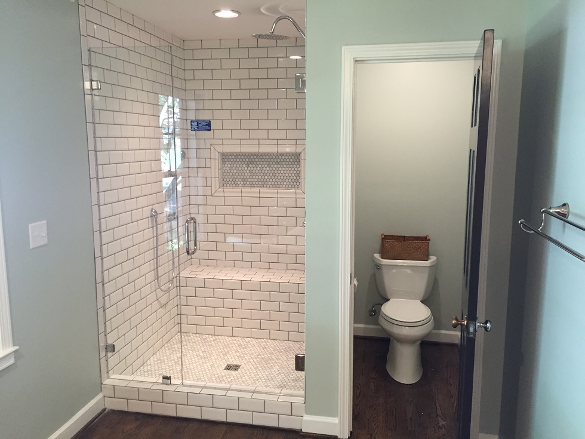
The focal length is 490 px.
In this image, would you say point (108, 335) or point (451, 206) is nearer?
point (108, 335)

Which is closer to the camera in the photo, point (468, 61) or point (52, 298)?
point (52, 298)

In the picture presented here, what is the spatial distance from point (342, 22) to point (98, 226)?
5.90 feet

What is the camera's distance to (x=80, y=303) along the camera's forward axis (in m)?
2.77

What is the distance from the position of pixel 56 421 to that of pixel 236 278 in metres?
1.63

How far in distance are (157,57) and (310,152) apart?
1.39m

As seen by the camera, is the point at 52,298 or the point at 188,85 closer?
the point at 52,298

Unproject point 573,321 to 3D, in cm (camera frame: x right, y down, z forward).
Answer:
(93, 34, 162)

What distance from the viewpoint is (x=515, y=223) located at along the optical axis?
2.36m

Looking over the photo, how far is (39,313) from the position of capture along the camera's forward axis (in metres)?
2.44

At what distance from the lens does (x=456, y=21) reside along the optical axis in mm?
2311

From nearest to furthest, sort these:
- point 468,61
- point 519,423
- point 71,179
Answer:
point 519,423
point 71,179
point 468,61

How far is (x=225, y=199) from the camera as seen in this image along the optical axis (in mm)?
4016

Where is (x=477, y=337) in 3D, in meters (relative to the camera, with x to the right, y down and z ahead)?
(0.93, 0.59, 2.45)

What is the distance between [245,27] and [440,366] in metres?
2.83

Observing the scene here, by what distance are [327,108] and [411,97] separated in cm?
153

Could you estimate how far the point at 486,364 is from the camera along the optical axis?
2.53 meters

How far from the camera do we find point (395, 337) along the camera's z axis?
11.0 ft

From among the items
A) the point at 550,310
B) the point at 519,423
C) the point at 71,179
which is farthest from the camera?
the point at 71,179

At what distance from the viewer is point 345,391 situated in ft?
8.80

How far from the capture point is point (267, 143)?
3918mm

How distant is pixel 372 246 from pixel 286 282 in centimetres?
78

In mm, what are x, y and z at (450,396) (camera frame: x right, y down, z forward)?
(1039, 1162, 3203)
